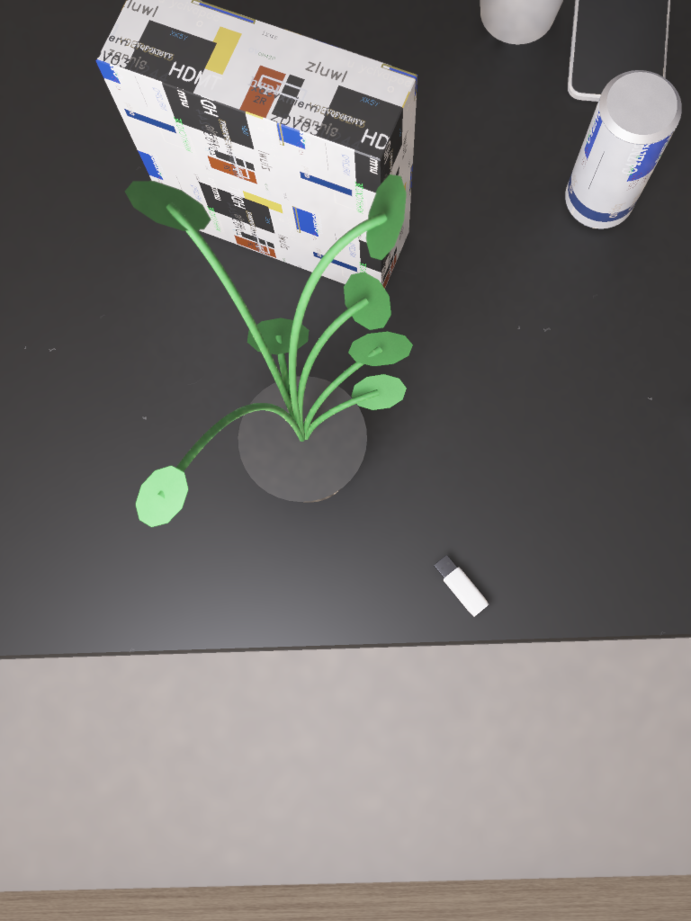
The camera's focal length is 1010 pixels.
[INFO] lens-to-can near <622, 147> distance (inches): 25.9
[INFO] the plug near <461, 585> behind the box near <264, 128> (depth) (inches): 5.1
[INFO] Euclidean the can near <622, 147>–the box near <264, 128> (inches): 9.5
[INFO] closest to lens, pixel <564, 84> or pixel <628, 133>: pixel <628, 133>
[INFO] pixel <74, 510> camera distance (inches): 29.3
